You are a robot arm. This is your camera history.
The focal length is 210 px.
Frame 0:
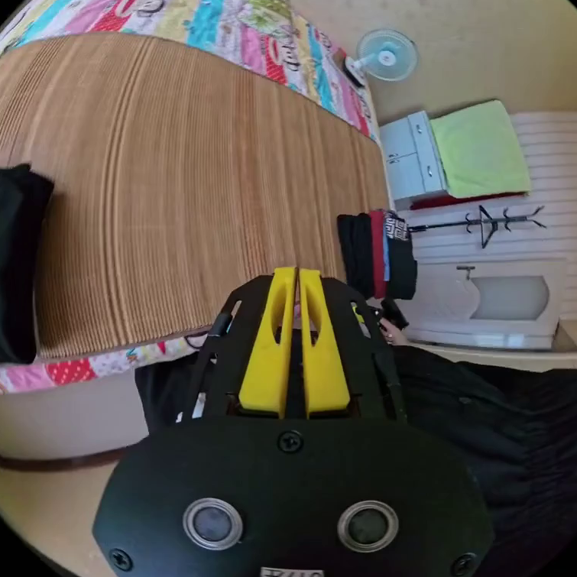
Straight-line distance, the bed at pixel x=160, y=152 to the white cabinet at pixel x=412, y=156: 89.0 in.
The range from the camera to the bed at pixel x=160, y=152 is 14.8 in.
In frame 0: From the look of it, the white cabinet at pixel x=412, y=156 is 66.2 in from the camera.
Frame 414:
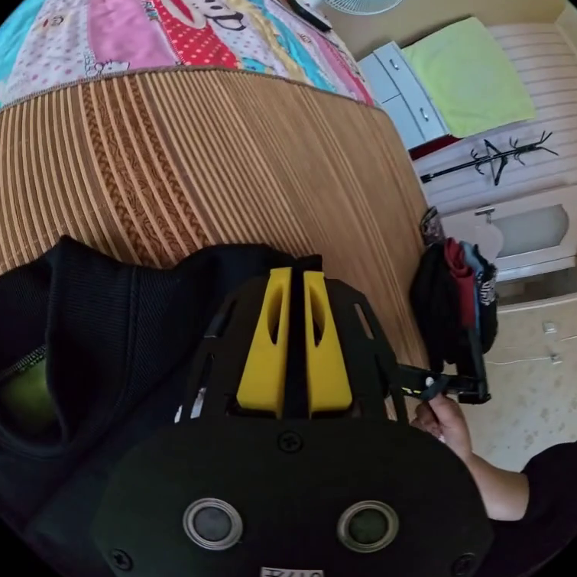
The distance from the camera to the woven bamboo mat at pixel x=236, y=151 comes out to 8.7 in.
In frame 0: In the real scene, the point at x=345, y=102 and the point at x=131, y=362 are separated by 56.8 in, point to point.
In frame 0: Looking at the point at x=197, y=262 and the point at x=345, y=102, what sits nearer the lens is the point at x=197, y=262.
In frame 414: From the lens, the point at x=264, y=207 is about 9.6 in away.
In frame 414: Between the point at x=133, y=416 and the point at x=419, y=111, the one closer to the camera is the point at x=133, y=416.
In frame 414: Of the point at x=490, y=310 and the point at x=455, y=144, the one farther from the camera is the point at x=455, y=144.
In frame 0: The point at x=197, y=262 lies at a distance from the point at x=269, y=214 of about 10.0 in.
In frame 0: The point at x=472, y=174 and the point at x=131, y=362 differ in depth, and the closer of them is the point at x=131, y=362.
